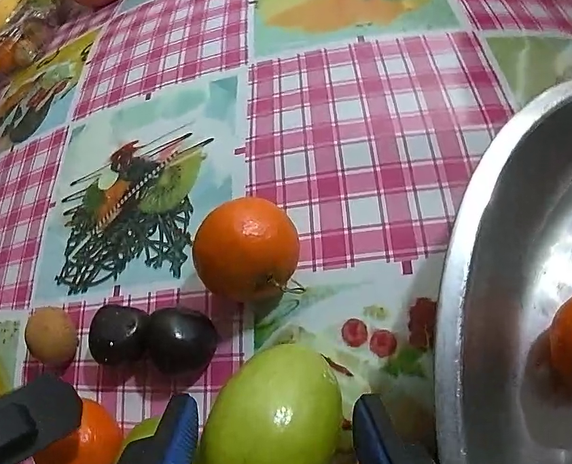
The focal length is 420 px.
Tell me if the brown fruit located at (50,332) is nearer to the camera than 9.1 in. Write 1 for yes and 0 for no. 1
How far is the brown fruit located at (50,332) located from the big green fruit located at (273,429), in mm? approx. 113 mm
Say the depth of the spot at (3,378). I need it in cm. approx. 17.4 cm
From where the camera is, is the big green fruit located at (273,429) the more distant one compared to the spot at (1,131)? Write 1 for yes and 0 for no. 0
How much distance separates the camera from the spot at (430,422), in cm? approx. 12.1 cm
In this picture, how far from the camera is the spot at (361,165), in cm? approx. 17.0 cm
